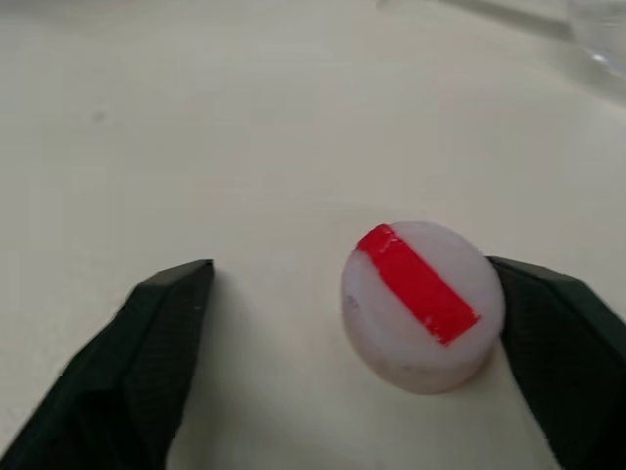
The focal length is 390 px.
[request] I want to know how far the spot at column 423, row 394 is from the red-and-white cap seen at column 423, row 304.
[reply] 22 millimeters.
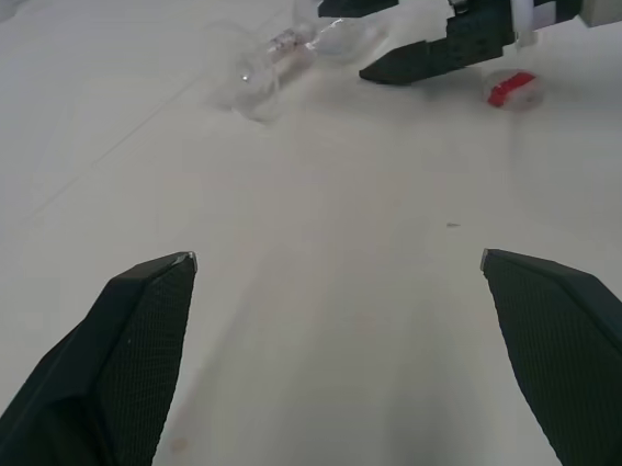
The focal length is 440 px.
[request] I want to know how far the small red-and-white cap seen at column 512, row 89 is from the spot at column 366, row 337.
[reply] 205 millimeters.
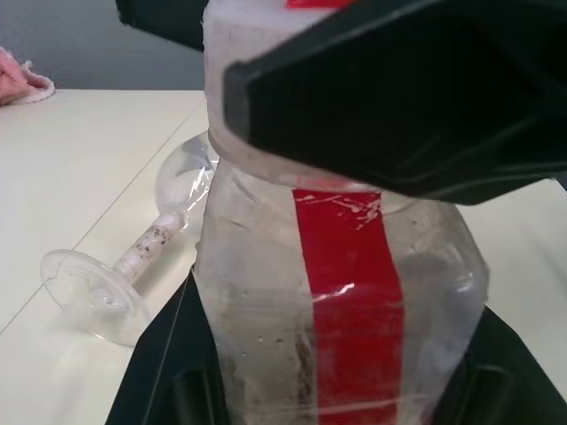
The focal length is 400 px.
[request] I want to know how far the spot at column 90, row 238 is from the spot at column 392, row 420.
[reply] 297 millimeters.
